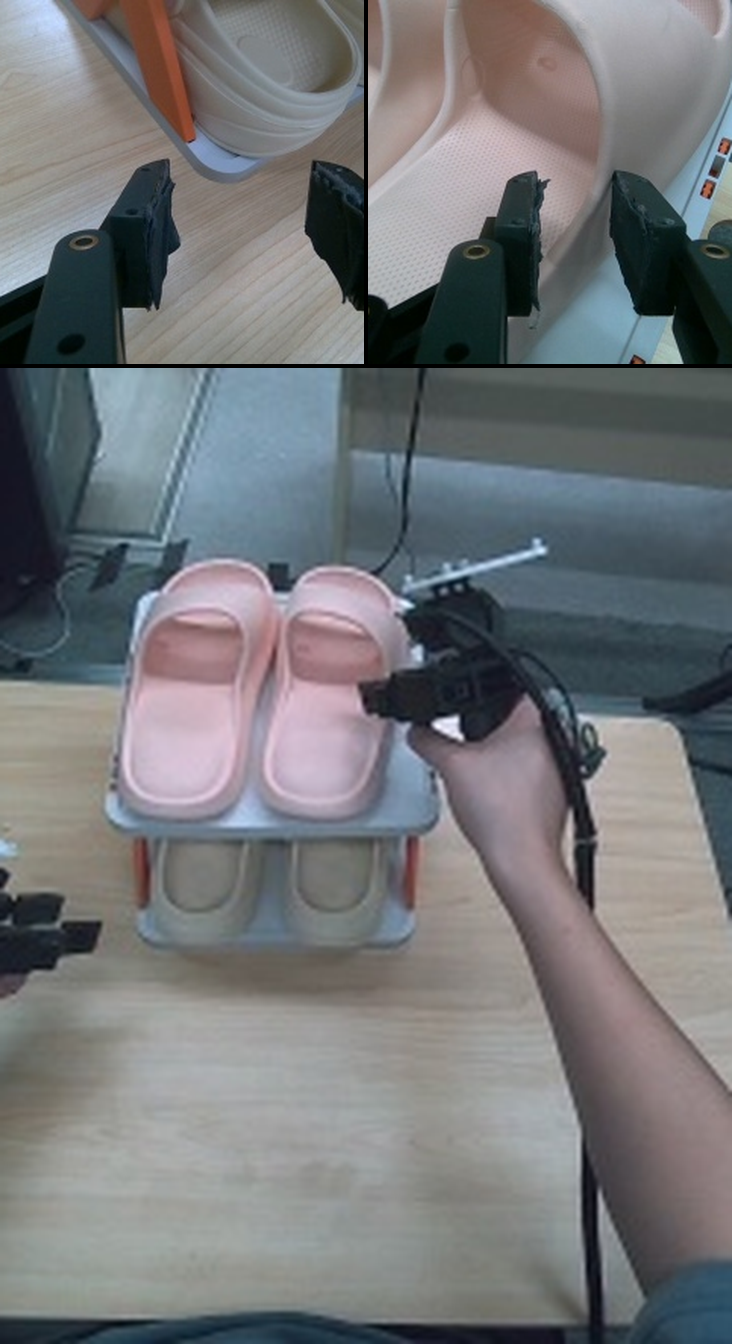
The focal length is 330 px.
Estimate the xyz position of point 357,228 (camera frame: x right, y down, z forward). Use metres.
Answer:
(0.043, 0.011, 0.077)

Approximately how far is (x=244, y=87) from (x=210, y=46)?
26mm

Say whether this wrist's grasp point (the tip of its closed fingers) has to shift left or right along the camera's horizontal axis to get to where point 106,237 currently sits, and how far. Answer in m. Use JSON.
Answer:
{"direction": "left", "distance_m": 0.036}

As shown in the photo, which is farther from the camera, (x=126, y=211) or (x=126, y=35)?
(x=126, y=35)

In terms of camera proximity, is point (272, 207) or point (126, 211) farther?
point (272, 207)

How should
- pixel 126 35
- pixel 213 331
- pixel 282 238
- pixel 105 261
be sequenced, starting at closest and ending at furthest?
pixel 105 261, pixel 213 331, pixel 282 238, pixel 126 35

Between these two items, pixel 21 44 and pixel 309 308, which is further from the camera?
pixel 21 44

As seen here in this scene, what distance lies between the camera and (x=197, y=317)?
0.516 ft

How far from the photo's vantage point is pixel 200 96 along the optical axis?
0.170 meters

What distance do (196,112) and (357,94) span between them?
12.4 centimetres

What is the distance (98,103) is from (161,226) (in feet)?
0.439

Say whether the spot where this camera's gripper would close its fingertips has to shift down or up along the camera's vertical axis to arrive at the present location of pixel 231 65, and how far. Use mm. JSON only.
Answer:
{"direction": "up", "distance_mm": 56}

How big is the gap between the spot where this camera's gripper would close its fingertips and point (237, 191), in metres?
0.080

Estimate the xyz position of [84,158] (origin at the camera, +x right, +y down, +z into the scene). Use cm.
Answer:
(-5.3, -1.3, 18.7)

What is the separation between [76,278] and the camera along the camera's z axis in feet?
0.209

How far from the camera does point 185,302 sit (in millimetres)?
159

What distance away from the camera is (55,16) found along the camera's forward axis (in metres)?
0.231

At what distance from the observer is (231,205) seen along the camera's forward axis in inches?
7.27

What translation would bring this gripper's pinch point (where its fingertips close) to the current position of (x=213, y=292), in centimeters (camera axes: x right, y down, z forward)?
(-0.3, 5.3, 5.3)

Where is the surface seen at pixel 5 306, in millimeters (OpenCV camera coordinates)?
(-36, 25, 70)

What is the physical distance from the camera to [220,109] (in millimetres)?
165

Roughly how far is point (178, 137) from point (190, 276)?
0.253 ft

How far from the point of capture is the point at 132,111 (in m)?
0.204

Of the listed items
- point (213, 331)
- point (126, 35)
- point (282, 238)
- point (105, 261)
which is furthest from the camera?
point (126, 35)

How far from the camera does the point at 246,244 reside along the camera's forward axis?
17.6 centimetres

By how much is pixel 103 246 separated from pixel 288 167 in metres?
0.155

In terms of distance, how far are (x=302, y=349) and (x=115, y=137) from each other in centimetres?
15.0
